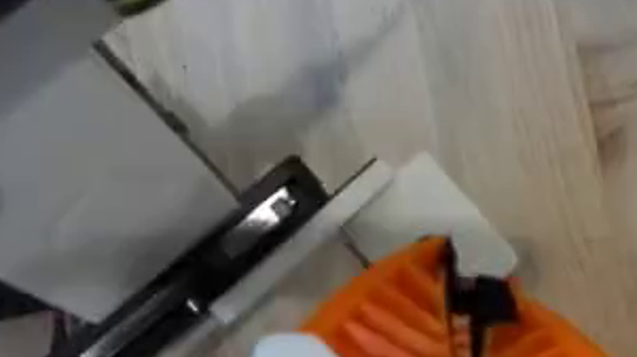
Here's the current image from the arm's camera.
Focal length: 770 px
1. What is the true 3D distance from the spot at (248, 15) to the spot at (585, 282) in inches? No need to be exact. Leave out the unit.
10
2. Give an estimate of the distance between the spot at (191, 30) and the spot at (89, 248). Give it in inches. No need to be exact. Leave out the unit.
9
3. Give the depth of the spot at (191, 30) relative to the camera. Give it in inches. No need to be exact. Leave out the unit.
18
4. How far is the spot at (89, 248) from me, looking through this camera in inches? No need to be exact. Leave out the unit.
10
